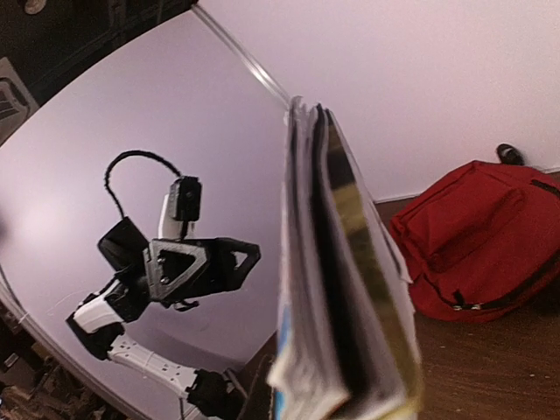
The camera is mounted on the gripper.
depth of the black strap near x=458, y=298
The depth is 0.372 meters.
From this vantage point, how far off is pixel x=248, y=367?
Looks like 0.727 meters.
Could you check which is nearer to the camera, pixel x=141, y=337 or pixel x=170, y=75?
Pixel x=141, y=337 is closer.
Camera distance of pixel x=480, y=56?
The depth is 0.445 meters.
